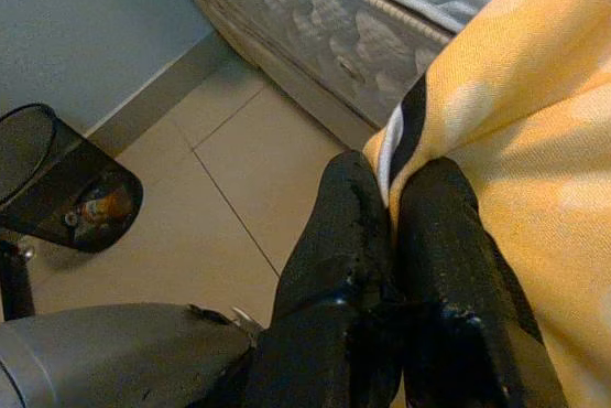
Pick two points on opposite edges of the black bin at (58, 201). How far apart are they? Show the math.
Real size ~ 23.7 cm
Endpoints: (47, 239), (78, 134)
Size in the image = sqrt((78 - 47)**2 + (239 - 134)**2) = 109 px
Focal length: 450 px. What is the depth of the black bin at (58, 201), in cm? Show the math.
Depth = focal length * real size / size in the image = 450 * 23.7 / 109 = 97.8 cm
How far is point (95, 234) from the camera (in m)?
1.006
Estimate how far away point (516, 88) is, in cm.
8.5
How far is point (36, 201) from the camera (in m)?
0.933
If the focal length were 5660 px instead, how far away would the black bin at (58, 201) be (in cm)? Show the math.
Depth = focal length * real size / size in the image = 5660 * 23.7 / 109 = 1230.7 cm
